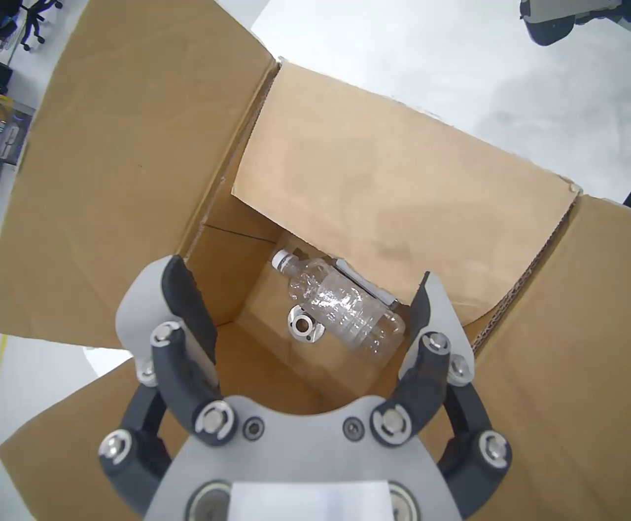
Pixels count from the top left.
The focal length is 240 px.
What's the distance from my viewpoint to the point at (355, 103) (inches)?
Approximately 6.8in.
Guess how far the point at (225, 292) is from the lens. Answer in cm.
Its depth is about 30.9cm.
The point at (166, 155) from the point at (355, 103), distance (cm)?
They're about 14.9cm apart.
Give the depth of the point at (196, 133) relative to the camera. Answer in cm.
It's about 18.4cm away.
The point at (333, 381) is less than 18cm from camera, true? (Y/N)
N
